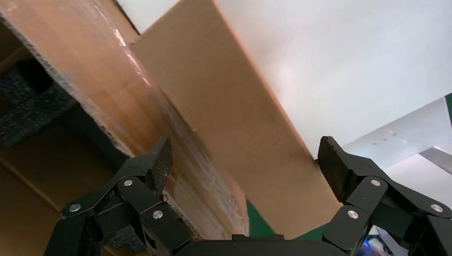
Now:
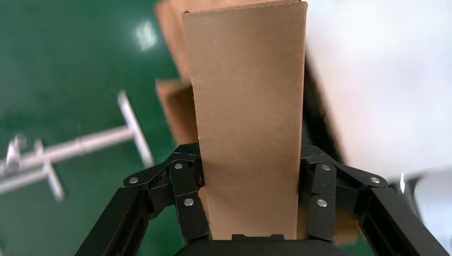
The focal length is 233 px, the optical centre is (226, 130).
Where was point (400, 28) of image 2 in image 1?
out of view
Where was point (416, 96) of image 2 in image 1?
[292, 84]
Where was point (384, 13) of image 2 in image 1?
out of view
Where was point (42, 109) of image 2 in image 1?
out of view
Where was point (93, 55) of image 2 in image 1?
out of view
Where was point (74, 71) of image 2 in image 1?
out of view
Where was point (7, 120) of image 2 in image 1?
out of view
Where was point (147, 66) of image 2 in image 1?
out of view
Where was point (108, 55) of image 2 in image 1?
out of view
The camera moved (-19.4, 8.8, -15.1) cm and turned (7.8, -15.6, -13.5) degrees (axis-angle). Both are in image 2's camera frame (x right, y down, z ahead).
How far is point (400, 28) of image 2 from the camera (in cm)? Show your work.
In image 1: out of view, so can't triangulate
Estimated depth: about 47.6 cm
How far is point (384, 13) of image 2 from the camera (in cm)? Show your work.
In image 1: out of view, so can't triangulate
Estimated depth: about 47.5 cm
